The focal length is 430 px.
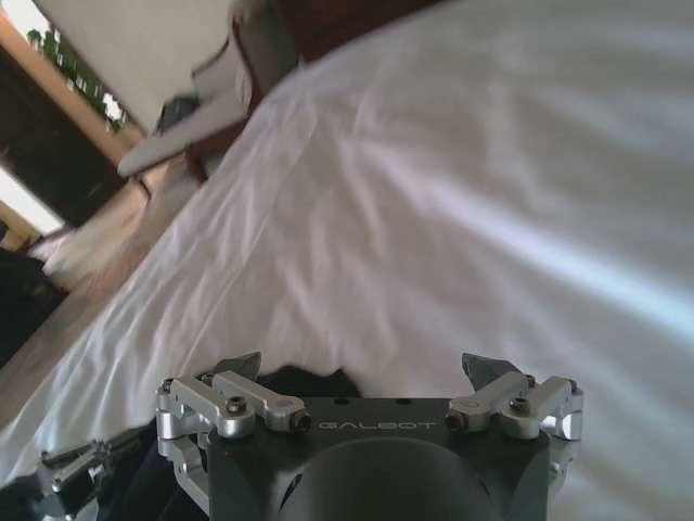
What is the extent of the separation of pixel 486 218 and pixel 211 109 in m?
3.232

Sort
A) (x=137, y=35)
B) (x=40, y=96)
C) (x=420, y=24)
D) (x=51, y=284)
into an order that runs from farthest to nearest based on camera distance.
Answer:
(x=40, y=96)
(x=137, y=35)
(x=51, y=284)
(x=420, y=24)

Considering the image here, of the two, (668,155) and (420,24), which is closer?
(668,155)

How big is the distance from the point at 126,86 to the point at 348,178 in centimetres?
407.0

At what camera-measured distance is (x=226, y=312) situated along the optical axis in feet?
1.913

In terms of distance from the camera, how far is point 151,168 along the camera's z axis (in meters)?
3.578

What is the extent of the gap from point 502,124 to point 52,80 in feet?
17.196

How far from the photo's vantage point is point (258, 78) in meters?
2.776

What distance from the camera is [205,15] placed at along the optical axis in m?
3.283

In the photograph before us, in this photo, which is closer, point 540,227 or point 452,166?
point 540,227

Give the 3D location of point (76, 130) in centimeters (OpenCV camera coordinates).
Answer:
(-283.3, -141.5, 450.0)

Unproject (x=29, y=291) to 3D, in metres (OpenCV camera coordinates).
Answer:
(-2.243, 0.203, 3.029)

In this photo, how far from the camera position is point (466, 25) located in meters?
0.951

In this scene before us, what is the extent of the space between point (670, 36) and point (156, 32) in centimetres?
387.4

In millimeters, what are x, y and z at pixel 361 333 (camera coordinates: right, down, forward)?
(21, 74, 444)

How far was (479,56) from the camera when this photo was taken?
30.81 inches

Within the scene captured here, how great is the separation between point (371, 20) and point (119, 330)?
2.528 metres

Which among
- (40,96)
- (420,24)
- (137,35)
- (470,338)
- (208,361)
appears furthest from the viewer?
(40,96)

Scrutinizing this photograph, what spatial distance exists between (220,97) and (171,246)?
2.901 m

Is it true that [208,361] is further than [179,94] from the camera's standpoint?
No

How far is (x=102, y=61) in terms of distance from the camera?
3780 mm

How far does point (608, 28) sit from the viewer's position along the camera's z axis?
2.017ft

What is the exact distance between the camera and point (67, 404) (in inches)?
24.22
